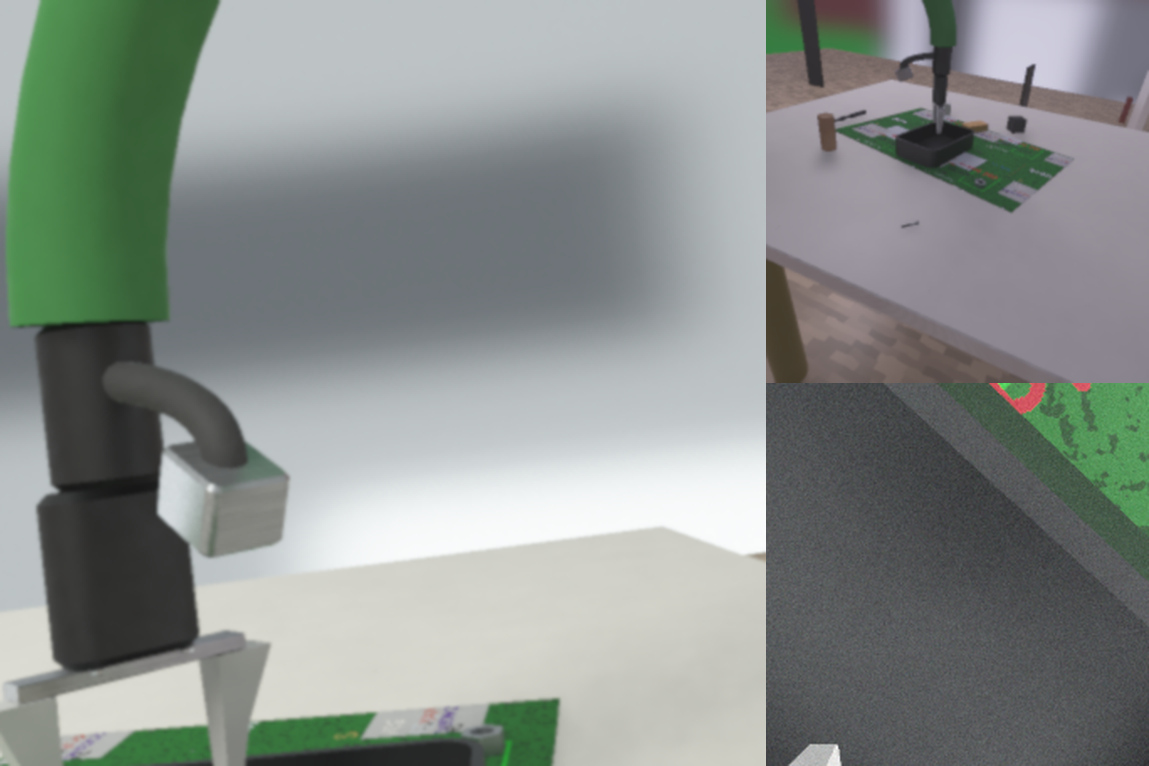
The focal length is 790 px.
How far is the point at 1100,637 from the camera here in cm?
15.3

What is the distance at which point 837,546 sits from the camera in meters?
0.150

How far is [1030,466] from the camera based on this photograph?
0.109 m

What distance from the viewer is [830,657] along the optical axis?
0.158 meters

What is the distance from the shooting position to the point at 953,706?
0.160m

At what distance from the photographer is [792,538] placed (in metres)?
0.150

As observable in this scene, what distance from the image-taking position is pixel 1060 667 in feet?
0.511
